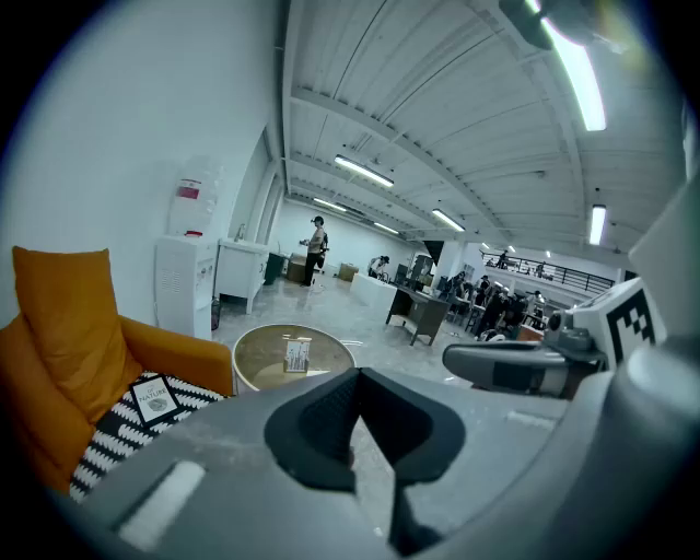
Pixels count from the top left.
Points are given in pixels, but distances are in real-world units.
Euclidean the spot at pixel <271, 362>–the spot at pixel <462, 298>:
4.8 m
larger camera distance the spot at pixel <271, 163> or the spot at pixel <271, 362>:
The spot at pixel <271, 163>
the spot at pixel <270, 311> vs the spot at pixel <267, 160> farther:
The spot at pixel <267, 160>
